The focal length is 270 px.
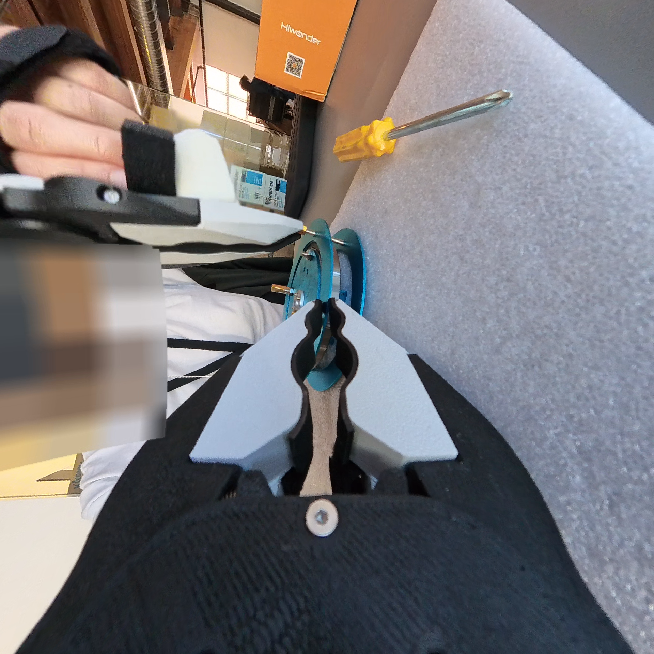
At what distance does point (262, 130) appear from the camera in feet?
11.13

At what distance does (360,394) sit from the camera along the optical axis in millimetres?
80

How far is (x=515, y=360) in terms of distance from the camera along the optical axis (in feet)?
0.23

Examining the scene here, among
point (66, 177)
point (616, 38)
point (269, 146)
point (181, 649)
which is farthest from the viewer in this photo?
point (269, 146)

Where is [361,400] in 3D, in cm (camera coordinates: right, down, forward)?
(1.0, 2.1, 7.8)

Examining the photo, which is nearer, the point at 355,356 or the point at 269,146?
the point at 355,356

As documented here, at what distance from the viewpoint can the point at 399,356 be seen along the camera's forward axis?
0.10m

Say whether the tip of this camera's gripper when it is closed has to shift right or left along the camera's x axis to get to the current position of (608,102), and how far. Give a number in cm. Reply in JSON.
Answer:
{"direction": "right", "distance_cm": 6.2}

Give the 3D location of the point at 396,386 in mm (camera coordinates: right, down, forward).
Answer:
(21, 18, 83)

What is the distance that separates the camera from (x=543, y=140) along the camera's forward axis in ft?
0.23

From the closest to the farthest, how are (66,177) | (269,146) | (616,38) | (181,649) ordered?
1. (181,649)
2. (616,38)
3. (66,177)
4. (269,146)

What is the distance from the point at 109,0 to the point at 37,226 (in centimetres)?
606.2

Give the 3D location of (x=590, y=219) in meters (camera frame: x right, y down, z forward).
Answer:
(0.056, -0.023, 0.059)

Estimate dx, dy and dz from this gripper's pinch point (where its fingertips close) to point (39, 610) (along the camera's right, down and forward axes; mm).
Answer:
(-1905, 1891, 1666)

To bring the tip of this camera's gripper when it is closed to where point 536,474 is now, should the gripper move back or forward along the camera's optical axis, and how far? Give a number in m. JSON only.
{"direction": "back", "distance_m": 0.091}

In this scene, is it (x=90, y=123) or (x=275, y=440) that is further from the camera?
(x=90, y=123)

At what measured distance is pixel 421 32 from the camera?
142mm

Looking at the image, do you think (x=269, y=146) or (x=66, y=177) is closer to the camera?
(x=66, y=177)

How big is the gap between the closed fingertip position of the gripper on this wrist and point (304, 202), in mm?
290

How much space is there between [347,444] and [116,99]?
0.690ft

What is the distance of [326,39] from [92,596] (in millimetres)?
426

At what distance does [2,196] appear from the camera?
4.50 inches

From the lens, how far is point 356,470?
14.1 cm

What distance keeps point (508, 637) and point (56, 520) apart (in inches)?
125.16

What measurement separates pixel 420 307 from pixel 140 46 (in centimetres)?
660.1

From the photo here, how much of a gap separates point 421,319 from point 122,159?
0.17 metres

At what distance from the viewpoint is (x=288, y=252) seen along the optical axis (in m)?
0.86
